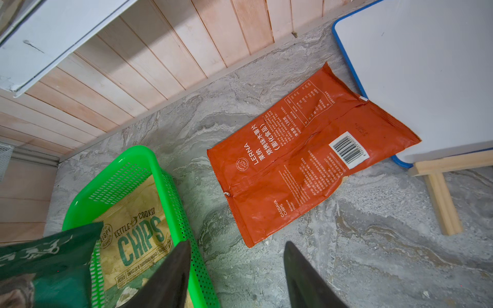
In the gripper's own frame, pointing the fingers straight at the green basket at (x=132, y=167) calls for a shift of 23 centimeters left and 11 centimeters down.
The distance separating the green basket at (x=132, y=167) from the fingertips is 36 centimeters.
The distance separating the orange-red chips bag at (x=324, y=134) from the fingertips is 25 centimeters.
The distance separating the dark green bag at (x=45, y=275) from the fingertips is 32 centimeters.
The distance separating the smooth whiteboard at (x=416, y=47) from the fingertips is 41 centimeters.
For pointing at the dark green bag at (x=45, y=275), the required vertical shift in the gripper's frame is down.
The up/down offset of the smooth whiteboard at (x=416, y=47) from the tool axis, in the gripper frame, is 10 centimeters up.
